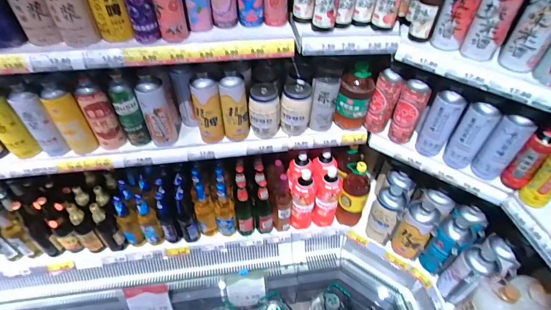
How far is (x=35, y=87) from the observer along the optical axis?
2.871ft

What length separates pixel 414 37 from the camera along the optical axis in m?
0.895

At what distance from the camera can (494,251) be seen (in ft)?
3.823

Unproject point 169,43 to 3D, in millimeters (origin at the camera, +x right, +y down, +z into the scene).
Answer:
(-266, -281, 790)

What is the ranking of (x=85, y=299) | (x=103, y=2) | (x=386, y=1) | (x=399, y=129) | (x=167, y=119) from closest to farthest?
(x=103, y=2)
(x=386, y=1)
(x=167, y=119)
(x=399, y=129)
(x=85, y=299)

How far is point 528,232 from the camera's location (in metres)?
1.030

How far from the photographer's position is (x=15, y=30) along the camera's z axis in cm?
76.3

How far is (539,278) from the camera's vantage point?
1.202m

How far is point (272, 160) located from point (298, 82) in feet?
1.169

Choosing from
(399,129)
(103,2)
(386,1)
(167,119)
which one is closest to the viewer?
(103,2)

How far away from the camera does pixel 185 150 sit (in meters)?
1.064

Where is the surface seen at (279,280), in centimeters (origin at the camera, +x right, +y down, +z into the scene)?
(1.6, 51.1, 127.7)

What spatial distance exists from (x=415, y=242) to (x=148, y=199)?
3.445ft

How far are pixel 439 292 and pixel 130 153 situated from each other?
49.72 inches

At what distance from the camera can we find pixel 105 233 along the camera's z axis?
46.36 inches

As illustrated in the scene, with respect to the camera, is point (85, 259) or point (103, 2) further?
point (85, 259)

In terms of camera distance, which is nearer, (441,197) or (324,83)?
(324,83)

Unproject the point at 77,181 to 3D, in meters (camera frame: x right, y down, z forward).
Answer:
(-0.773, 0.105, 1.226)

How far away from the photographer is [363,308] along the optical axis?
4.304ft

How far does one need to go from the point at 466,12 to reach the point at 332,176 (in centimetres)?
64.3

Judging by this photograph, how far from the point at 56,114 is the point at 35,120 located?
0.229ft

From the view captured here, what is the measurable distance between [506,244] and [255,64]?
116.9 cm

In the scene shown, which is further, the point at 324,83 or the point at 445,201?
the point at 445,201
